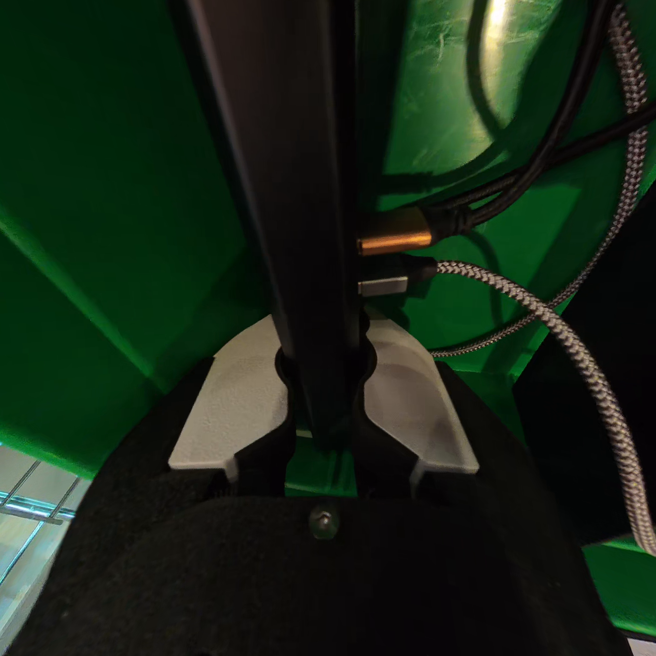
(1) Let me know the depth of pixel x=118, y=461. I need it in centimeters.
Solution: 6.2 centimeters
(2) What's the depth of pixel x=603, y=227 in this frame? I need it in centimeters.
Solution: 9.6 centimeters
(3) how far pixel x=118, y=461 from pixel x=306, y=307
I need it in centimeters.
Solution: 5.5 centimeters
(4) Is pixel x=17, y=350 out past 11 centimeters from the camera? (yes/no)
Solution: no
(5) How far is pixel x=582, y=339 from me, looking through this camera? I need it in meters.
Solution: 0.106 meters
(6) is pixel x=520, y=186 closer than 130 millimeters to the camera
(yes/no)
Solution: yes
